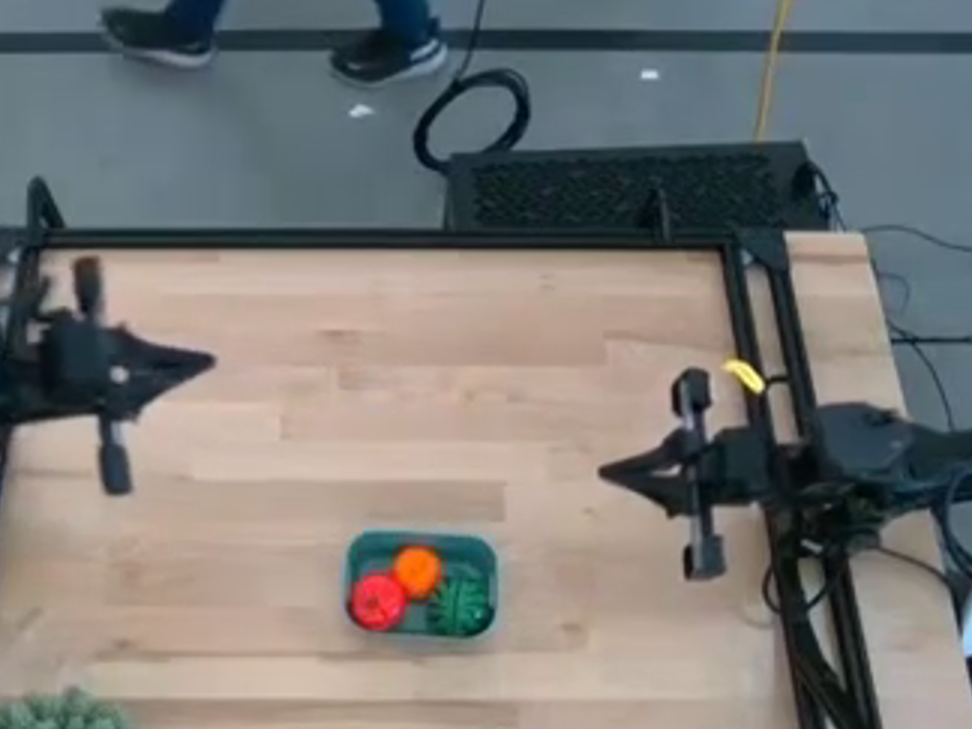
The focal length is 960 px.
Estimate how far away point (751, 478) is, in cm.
75.8
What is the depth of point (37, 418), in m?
0.709
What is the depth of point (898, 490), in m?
0.807
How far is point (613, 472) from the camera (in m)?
0.832
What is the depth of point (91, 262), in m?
0.718
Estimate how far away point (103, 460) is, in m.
0.695
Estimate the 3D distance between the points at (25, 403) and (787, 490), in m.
0.622
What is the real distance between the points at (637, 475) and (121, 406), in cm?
43.8
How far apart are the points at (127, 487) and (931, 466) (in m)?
0.667
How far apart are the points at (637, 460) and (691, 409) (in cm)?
7.3
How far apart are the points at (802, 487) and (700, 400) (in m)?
0.111
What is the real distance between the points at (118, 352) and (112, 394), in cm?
3.4
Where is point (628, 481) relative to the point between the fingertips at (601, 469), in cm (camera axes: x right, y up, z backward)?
2.1, -1.0, 0.9
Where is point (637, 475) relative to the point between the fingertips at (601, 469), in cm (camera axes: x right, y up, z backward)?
2.8, -0.4, 1.1
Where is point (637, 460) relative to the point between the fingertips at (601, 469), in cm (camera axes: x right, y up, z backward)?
3.0, 0.9, 0.7
